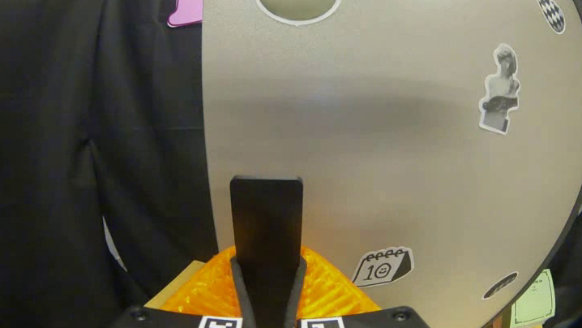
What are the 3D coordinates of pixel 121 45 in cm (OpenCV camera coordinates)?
(-43.9, -34.0, 49.4)

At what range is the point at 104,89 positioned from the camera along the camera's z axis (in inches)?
20.32

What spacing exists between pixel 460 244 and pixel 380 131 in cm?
11.7

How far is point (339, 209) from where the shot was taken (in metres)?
0.142

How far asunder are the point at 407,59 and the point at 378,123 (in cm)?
4.3

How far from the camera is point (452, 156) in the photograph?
5.11 inches

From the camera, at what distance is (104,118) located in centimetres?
53.4

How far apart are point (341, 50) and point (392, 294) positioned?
19.3 cm

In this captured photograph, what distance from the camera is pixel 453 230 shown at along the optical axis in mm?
145

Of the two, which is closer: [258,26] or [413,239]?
[258,26]

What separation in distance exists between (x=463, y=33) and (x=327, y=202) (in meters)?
0.140

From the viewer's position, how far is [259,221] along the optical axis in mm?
102

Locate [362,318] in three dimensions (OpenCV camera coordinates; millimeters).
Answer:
(24, 58, 68)

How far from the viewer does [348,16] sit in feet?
0.368

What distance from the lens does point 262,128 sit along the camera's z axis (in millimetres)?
130

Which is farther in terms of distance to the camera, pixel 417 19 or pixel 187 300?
pixel 417 19

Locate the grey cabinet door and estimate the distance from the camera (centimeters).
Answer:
[400, 109], 12.4 centimeters

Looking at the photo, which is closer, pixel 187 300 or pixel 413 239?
pixel 187 300
